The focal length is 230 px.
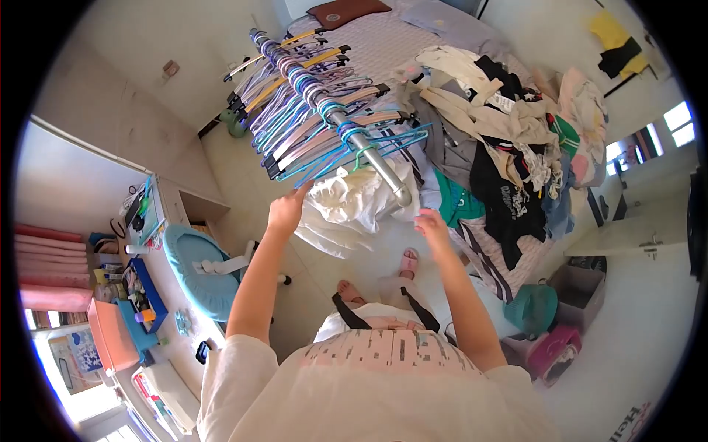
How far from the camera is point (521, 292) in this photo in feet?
3.418

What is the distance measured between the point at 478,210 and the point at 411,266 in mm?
573

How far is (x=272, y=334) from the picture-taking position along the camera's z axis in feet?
4.249

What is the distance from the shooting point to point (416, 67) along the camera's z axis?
0.780 m

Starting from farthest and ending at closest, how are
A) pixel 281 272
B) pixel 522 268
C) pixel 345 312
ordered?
1. pixel 281 272
2. pixel 522 268
3. pixel 345 312

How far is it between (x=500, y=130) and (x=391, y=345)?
2.474 ft

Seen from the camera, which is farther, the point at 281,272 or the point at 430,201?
the point at 281,272

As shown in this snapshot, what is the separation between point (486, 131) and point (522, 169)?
21.6 centimetres

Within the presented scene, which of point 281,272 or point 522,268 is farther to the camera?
point 281,272

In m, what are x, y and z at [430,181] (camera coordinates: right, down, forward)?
(0.298, -0.179, 0.918)

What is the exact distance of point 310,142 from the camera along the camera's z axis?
0.509 meters

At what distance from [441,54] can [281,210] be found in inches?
34.22

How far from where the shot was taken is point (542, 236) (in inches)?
31.39

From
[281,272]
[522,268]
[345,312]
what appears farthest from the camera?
[281,272]

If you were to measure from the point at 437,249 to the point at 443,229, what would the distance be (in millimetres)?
48

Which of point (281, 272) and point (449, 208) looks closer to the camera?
point (449, 208)

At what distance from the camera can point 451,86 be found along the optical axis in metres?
0.695

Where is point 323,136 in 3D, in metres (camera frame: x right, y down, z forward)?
(-0.086, -0.206, 0.502)

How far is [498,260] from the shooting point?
835 millimetres

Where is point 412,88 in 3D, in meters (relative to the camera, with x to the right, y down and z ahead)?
(0.205, -0.537, 0.768)

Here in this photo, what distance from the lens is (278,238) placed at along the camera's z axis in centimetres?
44.0

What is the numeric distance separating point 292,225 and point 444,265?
330 mm

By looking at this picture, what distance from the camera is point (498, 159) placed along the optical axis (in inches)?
27.95
